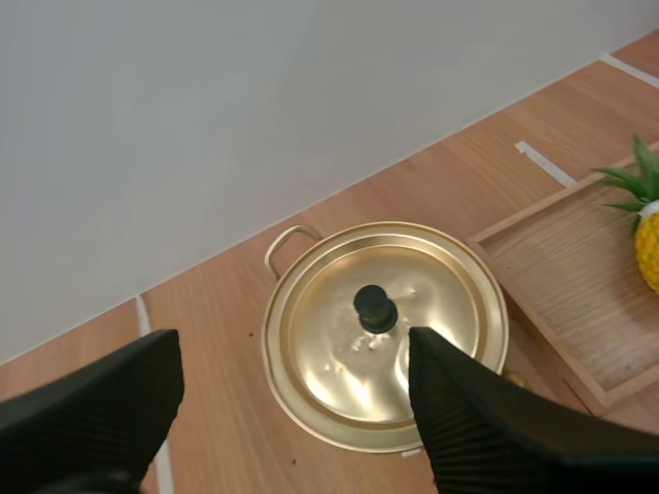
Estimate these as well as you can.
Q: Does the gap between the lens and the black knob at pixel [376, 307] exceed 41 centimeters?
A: No.
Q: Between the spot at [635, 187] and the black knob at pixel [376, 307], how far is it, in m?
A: The black knob at pixel [376, 307] and the spot at [635, 187] are 0.241 meters apart.
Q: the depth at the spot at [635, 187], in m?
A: The spot at [635, 187] sits 0.319 meters from the camera.
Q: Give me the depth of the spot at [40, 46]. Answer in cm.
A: From the viewpoint of this photo, the spot at [40, 46] is 25.7 centimeters away.
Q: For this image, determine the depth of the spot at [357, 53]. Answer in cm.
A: The spot at [357, 53] sits 35.0 centimeters from the camera.
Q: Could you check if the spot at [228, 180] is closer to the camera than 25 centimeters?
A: No.
